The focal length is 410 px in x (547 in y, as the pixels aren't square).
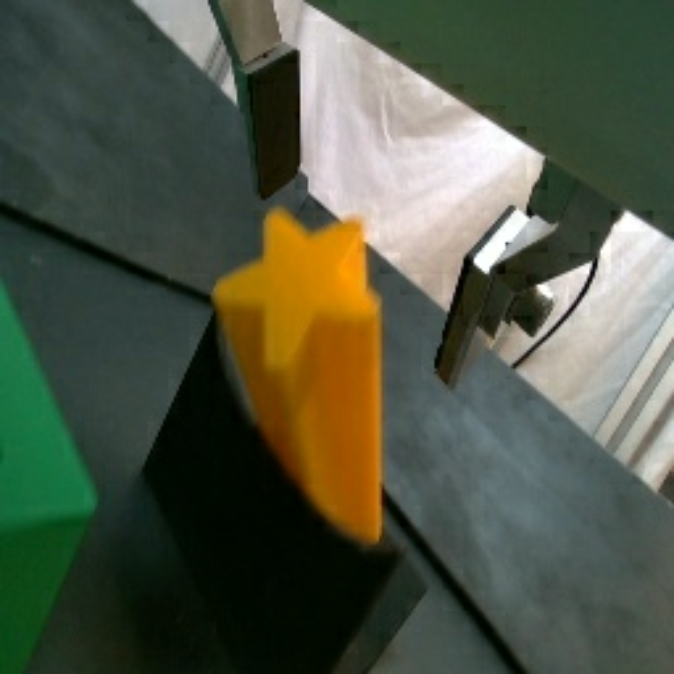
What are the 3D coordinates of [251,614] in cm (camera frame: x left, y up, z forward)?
(3.1, -8.2, 16.3)

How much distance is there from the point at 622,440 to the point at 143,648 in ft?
1.618

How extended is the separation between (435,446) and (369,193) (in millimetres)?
433

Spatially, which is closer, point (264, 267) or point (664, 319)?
point (264, 267)

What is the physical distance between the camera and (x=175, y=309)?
0.394 meters

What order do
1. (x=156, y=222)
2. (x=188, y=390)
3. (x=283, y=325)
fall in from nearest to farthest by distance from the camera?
(x=283, y=325) < (x=188, y=390) < (x=156, y=222)

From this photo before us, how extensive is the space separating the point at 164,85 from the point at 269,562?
16.17 inches

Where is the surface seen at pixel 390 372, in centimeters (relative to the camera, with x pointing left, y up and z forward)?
(-6.8, -2.7, 45.5)

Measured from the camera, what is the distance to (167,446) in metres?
0.204

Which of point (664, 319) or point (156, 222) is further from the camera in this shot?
point (664, 319)

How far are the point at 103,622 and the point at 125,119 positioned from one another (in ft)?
1.180

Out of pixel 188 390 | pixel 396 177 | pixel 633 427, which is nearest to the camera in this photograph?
pixel 188 390

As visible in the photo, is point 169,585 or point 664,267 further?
point 664,267

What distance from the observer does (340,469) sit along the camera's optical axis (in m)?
0.164

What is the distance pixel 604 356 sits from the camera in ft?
1.653

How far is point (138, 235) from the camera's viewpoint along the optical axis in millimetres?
391

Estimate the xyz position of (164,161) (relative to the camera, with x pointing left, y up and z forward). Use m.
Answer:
(0.170, 0.138, 0.424)

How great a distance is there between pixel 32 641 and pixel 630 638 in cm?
39.0

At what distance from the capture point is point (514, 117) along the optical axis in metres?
0.077

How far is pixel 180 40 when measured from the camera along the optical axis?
0.941m

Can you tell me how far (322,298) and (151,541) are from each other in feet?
0.395

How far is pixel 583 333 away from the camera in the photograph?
0.520m

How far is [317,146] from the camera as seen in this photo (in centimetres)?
81.6
